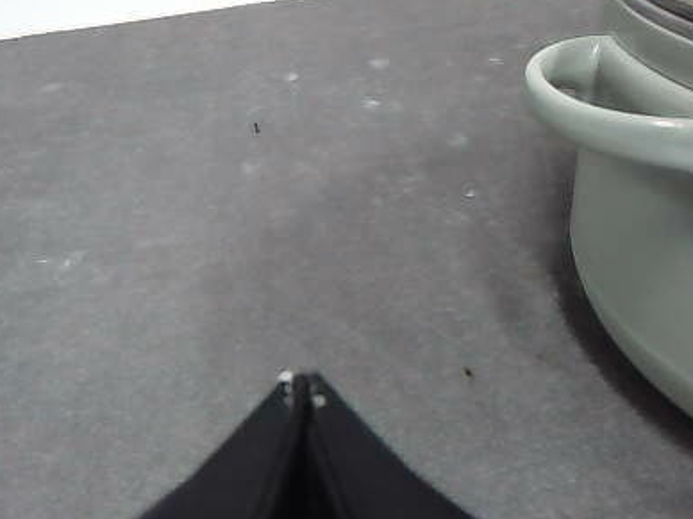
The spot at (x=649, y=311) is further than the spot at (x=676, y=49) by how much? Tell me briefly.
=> by 37mm
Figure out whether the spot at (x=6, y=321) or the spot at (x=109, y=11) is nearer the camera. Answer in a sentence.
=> The closer one is the spot at (x=6, y=321).
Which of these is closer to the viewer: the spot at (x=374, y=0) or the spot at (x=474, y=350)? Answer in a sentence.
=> I'd say the spot at (x=474, y=350).
